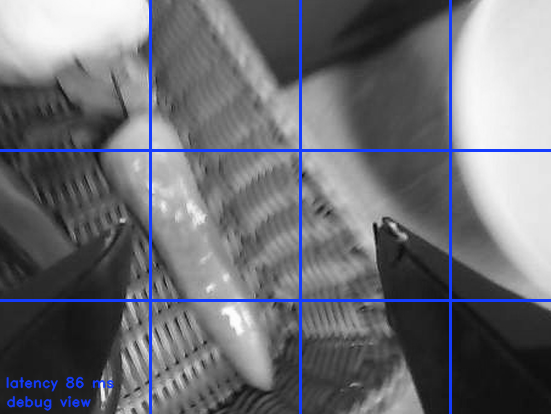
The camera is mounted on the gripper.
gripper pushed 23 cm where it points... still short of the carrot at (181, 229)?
No.
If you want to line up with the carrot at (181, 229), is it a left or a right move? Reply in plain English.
Left!
